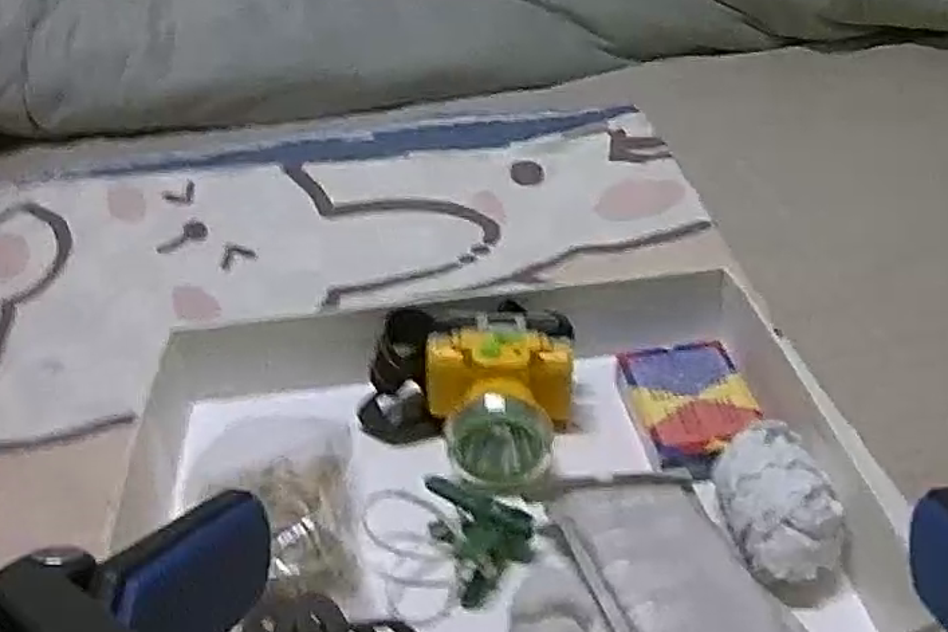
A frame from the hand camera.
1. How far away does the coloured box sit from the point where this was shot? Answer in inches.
19.6 in
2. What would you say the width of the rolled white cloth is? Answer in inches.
1.9 in
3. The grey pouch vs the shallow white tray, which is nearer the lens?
The grey pouch
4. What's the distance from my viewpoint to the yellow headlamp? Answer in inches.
18.6 in
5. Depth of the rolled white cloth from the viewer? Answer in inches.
15.8 in
